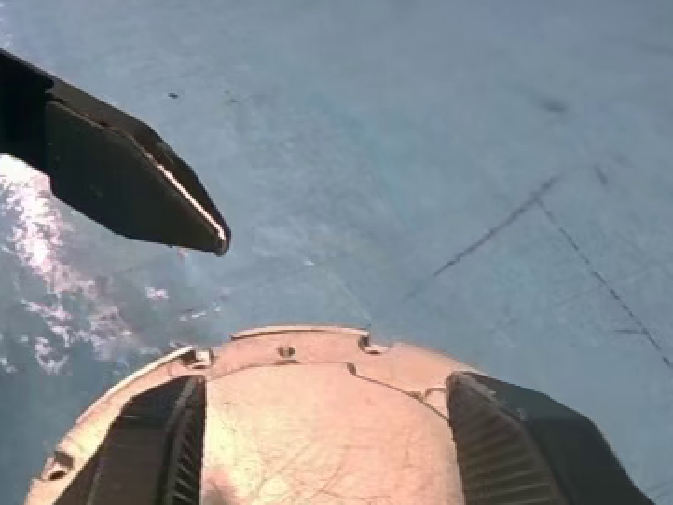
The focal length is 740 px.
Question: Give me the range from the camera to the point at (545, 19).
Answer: about 316 millimeters

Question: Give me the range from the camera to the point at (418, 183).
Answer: about 236 millimeters

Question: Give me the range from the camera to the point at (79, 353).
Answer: about 184 millimeters

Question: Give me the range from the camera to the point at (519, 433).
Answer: about 89 millimeters

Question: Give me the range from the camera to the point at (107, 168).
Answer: about 153 millimeters

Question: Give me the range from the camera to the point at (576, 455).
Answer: about 82 millimeters

